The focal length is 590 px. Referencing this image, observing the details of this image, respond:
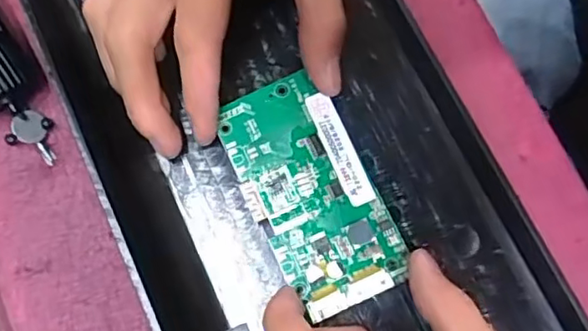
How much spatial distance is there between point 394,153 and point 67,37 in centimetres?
16.0

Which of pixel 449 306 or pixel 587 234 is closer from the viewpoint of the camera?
pixel 449 306

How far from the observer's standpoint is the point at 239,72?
0.259m

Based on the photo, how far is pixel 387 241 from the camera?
0.759ft

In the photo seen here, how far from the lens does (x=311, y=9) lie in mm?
232

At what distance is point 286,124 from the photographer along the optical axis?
243 millimetres

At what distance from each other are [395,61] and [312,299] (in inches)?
4.16

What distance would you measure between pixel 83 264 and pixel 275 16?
0.446 feet

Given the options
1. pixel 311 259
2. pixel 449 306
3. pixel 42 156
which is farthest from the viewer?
pixel 42 156

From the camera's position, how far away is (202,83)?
225 millimetres

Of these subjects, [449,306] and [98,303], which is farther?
[98,303]

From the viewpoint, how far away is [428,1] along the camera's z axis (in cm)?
26.8

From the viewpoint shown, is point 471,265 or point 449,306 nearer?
point 449,306

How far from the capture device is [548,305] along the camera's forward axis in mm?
232

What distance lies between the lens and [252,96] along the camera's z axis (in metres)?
0.245

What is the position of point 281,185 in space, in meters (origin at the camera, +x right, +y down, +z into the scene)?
(-0.005, 0.008, 0.237)

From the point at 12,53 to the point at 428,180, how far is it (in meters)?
0.181

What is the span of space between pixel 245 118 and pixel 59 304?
0.108 m

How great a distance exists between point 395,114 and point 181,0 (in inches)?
3.90

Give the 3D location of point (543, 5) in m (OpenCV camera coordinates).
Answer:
(0.192, -0.124, 0.461)

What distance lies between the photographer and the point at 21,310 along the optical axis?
239 millimetres

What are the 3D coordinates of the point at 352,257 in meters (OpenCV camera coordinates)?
(0.023, 0.036, 0.230)

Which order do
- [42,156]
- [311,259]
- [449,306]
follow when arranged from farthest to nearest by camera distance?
[42,156], [311,259], [449,306]
